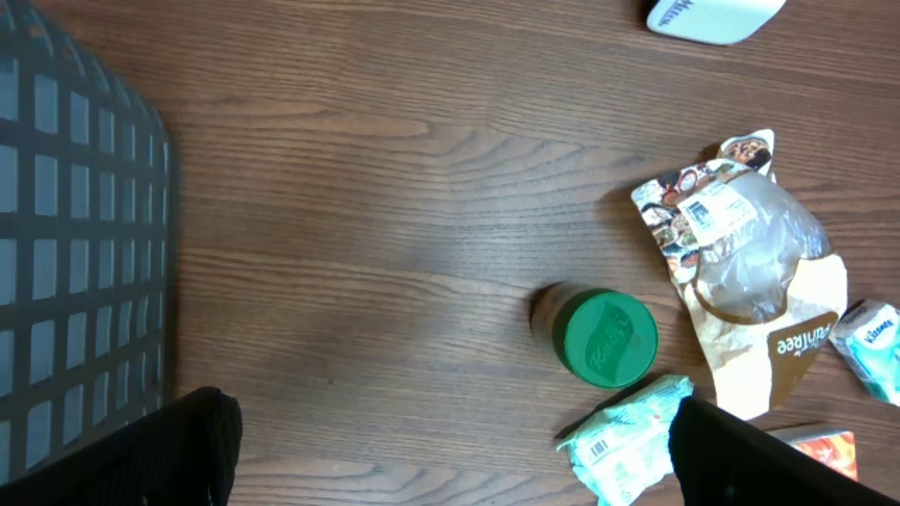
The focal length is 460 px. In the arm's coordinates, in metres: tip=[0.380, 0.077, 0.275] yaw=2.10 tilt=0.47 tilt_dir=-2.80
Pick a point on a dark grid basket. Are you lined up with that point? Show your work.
Dark grid basket: pixel (89, 166)
Where the gripper would land: (418, 296)
Gap right in the image ≈ -0.164 m
Gap up in the image ≈ 0.075 m
Image right, in the arm's axes = (cos(yaw), sin(yaw)) = (cos(2.10), sin(2.10)) = (-0.505, 0.863)
Image up, in the arm's axes = (-sin(yaw), cos(yaw)) = (-0.863, -0.505)
Move = gap right · image right + gap up · image up = -0.164 · (-0.505, 0.863) + 0.075 · (-0.863, -0.505) = (0.018, -0.179) m
Target = tip + move = (0.380, 0.077) + (0.018, -0.179) = (0.398, -0.102) m
Length of the move = √(0.018² + (-0.179)²) = 0.180 m
Lined up (within 0.02 m)? 0.180 ≥ 0.02, so no
